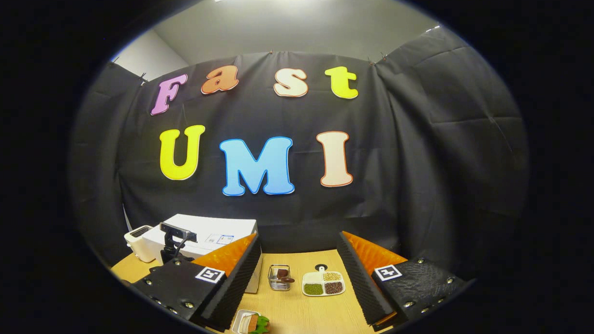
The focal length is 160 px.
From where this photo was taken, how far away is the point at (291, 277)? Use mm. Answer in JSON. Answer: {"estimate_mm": 484}
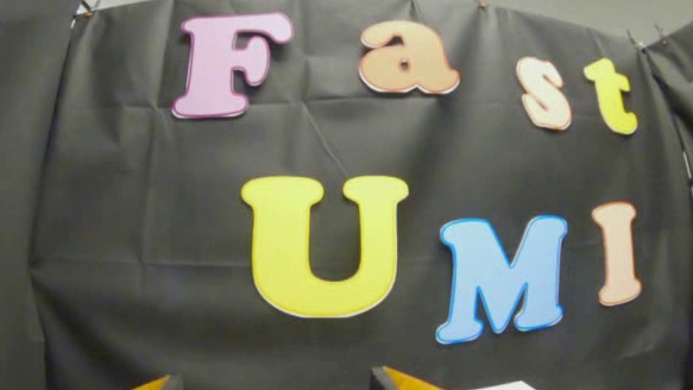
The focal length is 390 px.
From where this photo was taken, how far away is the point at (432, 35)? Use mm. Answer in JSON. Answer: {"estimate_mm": 978}
